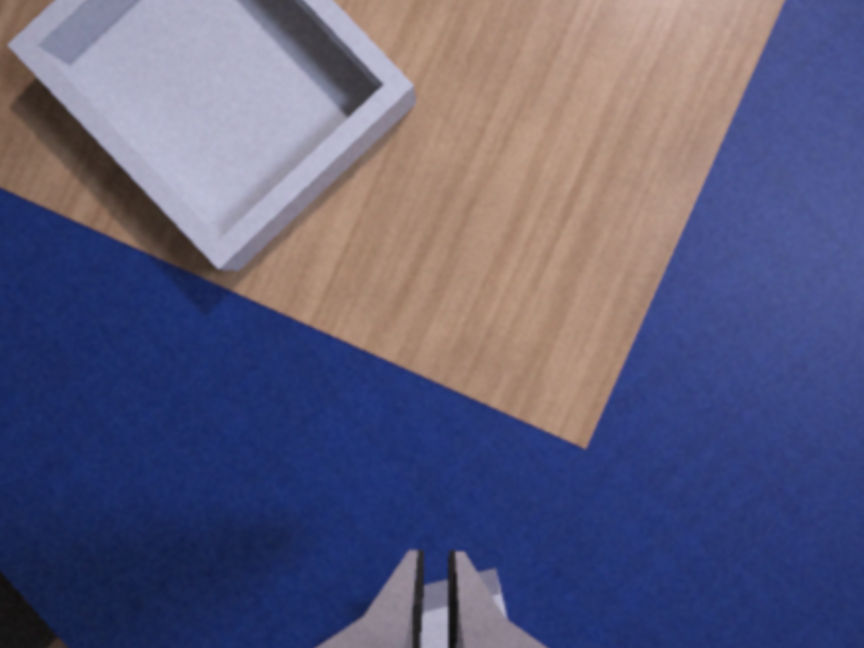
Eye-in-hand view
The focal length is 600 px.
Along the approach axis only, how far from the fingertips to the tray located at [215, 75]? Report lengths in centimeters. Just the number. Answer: 5
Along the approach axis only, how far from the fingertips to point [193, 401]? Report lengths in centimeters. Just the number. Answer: 6
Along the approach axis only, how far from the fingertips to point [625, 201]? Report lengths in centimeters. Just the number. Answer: 6
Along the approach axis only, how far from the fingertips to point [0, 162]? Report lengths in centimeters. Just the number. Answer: 6
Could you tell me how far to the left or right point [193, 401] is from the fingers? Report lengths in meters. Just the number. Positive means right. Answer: -0.08
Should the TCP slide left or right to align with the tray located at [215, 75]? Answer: left
